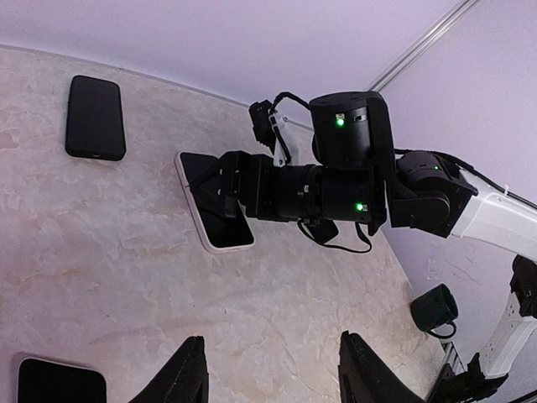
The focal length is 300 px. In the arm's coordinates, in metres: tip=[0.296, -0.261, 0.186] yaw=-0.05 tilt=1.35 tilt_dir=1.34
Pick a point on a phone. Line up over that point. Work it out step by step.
Phone: at (94, 130)
Where the gripper would land: (133, 394)
Error right in the picture ≈ -0.137 m
Error up in the picture ≈ 0.250 m
Picture right, in the arm's axes = (cos(yaw), sin(yaw)) = (cos(-0.05), sin(-0.05)) = (0.999, -0.050)
Picture up, in the arm's axes = (-sin(yaw), cos(yaw)) = (0.050, 0.999)
Move = error right × picture right + error up × picture up = -0.137 × (0.999, -0.050) + 0.250 × (0.050, 0.999) = (-0.124, 0.257) m
New position = tip + move = (0.296, -0.261) + (-0.124, 0.257) = (0.172, -0.004) m
Distance to move = √((-0.124)² + 0.257²) = 0.285 m
Lined up already (within 0.02 m)? 0.285 ≥ 0.02, so no
